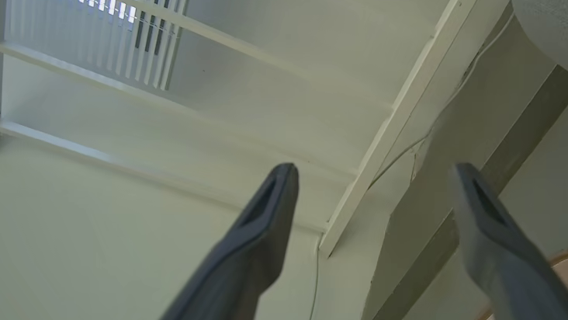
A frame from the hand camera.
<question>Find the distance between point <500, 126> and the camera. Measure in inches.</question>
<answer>27.4 inches</answer>
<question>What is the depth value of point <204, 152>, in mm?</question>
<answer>1064 millimetres</answer>
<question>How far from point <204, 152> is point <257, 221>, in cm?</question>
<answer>99.7 centimetres</answer>
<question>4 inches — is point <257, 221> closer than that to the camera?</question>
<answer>yes</answer>
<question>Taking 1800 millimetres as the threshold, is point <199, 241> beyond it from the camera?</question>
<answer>no</answer>
